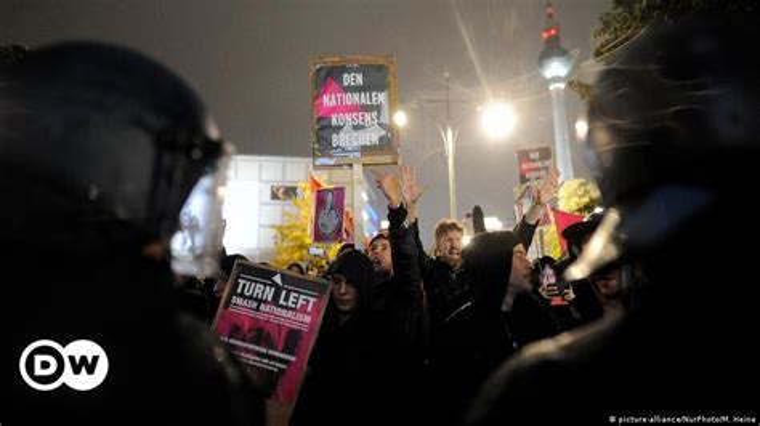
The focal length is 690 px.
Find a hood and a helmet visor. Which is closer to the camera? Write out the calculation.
Hood: pixel (489, 268), depth ≈ 252.4 cm
Helmet visor: pixel (201, 225), depth ≈ 134.0 cm
Depths: 134.0 < 252.4
Answer: helmet visor
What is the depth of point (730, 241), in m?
1.053
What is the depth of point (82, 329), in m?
1.111
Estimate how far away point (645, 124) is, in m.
1.180
